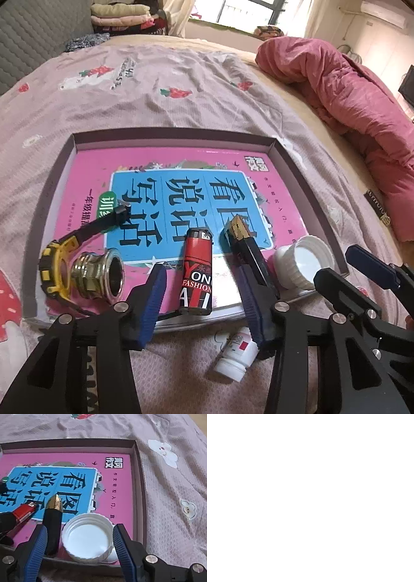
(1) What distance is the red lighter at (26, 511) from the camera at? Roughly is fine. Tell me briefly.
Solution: Somewhere near 8 inches.
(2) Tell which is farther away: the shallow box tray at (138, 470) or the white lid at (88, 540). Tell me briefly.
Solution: That would be the shallow box tray.
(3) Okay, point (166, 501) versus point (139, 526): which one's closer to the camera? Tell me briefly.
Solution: point (139, 526)
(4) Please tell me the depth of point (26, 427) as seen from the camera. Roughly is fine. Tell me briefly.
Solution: Roughly 16 inches from the viewpoint.
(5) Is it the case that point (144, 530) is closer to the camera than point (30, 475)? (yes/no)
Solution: Yes.
